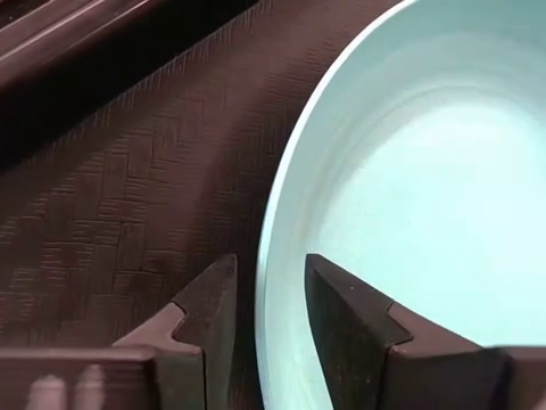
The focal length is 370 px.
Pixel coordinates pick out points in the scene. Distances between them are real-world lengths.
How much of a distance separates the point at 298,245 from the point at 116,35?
93 mm

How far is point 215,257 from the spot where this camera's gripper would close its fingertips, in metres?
0.04

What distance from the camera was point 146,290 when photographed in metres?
0.13

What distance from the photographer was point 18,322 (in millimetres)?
112

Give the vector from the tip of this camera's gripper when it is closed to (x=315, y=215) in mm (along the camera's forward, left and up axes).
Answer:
(32, -15, 16)

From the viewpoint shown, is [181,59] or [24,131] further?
[181,59]

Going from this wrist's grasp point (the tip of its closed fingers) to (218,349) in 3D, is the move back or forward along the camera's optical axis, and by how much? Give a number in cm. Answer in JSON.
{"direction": "back", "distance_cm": 4.1}

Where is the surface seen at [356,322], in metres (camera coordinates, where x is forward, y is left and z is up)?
(0.071, -0.016, -0.022)

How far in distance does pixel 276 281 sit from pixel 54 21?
10.4 centimetres

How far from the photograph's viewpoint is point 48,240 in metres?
0.12

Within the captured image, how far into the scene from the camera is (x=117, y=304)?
0.407 ft

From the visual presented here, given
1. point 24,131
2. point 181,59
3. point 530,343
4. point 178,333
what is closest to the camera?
point 178,333

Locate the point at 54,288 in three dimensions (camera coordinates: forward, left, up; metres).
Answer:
(0.117, 0.073, -0.028)

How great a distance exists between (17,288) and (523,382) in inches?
5.17

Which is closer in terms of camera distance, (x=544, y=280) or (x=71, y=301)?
(x=71, y=301)

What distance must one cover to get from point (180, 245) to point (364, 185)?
0.08 m

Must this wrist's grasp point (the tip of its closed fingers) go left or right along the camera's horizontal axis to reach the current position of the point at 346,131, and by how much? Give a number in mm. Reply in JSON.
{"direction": "right", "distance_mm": 27}

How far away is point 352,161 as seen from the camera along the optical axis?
0.15 meters

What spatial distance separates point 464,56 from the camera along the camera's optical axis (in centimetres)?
16.7

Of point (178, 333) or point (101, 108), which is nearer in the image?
point (178, 333)

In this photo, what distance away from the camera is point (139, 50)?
0.12 metres

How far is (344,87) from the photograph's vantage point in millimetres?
129

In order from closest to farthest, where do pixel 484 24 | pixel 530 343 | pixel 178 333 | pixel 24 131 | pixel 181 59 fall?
1. pixel 178 333
2. pixel 24 131
3. pixel 181 59
4. pixel 484 24
5. pixel 530 343

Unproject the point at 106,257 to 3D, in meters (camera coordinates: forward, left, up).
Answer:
(0.123, 0.058, -0.018)

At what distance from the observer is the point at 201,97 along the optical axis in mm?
139

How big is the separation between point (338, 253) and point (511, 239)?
0.09 m

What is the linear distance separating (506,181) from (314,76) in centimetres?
10.6
